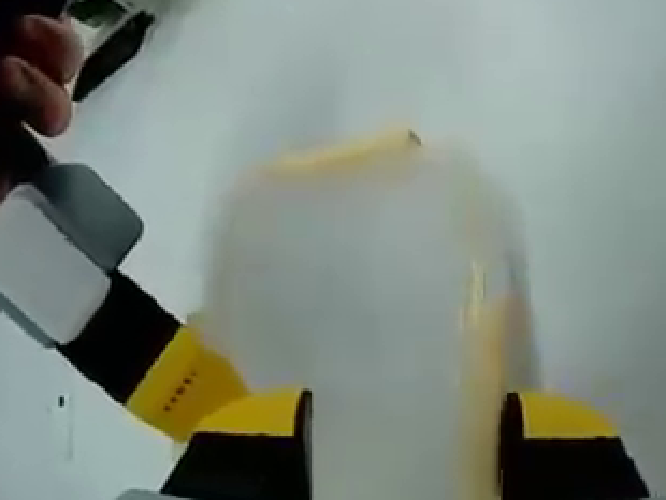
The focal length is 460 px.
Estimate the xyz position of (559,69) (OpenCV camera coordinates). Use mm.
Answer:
(112, -89, 193)

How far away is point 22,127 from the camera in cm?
9.8

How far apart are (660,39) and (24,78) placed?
0.266 metres

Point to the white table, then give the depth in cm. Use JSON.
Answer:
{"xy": [630, 84], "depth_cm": 17.0}

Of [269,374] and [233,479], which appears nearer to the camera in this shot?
[233,479]

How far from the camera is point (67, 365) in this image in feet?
1.179

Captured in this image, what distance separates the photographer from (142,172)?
1.225 feet

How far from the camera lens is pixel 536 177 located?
187mm

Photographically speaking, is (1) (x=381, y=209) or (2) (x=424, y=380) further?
(1) (x=381, y=209)

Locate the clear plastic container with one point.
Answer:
(362,342)

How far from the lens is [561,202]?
177 mm

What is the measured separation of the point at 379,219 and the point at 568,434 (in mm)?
159

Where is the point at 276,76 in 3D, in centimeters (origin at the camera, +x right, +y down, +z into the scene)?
(-4.4, -12.4, 31.2)

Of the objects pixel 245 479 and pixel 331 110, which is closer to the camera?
pixel 245 479

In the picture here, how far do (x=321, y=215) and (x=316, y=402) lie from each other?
99 mm

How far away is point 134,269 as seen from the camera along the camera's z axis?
0.334 metres

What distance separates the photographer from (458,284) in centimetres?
19.3

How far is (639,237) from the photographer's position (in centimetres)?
15.3

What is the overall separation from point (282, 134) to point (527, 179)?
161 millimetres
